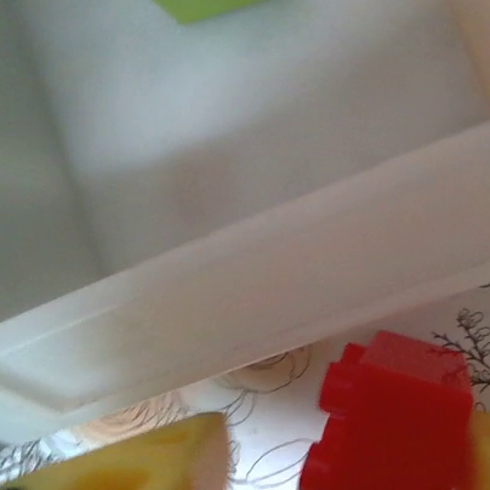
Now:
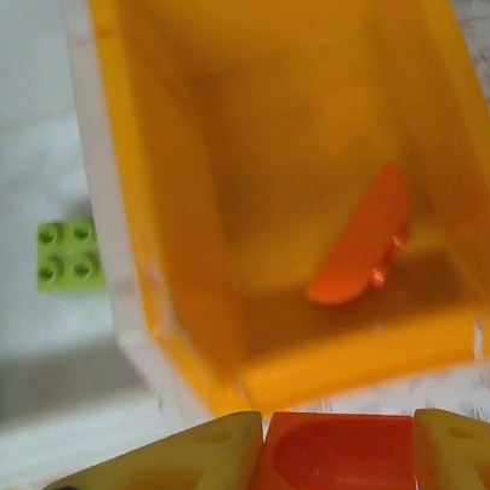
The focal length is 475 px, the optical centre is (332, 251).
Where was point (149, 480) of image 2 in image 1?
on the gripper
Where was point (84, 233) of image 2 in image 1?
out of view
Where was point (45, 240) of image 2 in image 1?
out of view
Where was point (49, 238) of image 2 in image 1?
out of view
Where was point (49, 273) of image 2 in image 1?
out of view
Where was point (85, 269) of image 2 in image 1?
out of view
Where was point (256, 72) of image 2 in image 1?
out of view
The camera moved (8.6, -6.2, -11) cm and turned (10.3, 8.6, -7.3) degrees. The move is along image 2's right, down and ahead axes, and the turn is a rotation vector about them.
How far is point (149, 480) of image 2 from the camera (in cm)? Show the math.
In image 1: it moves with the camera, so can't triangulate
Depth by eye ≈ 7.0 cm
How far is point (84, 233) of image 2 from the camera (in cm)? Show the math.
In image 1: out of view, so can't triangulate
Depth by eye ≈ 20.7 cm
